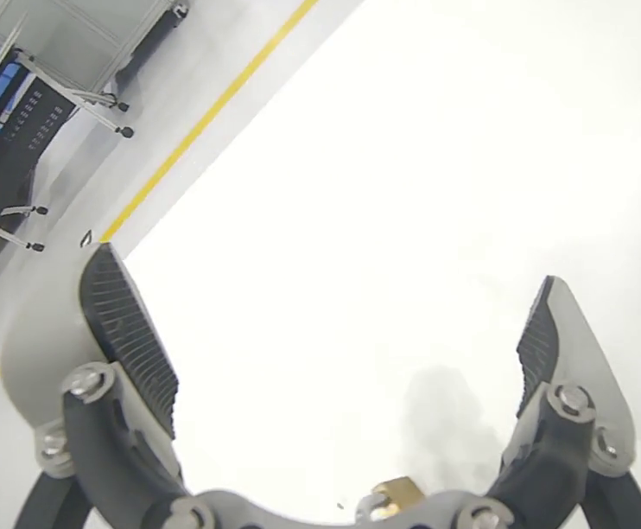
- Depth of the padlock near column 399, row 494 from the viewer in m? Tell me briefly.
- Around 0.199m.
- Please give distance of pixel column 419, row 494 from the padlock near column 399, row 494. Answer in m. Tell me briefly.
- About 0.018m.
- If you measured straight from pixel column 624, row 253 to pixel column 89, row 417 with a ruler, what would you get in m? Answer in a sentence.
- It comes to 0.224m.
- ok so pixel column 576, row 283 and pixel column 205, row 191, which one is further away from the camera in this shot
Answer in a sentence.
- Pixel column 205, row 191 is further.
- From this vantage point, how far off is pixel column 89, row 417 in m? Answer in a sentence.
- Its depth is about 0.075m.
